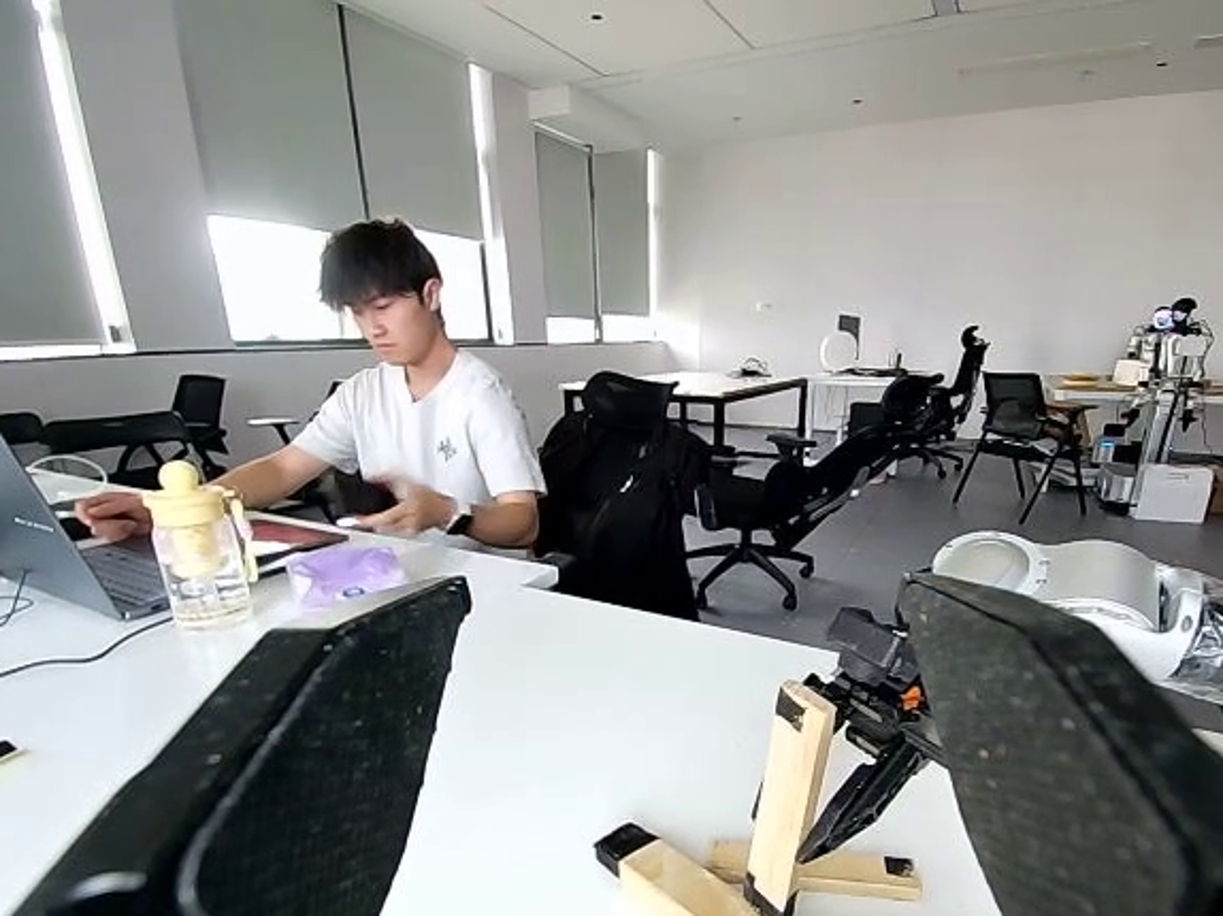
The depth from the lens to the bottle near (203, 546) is 0.696 m.
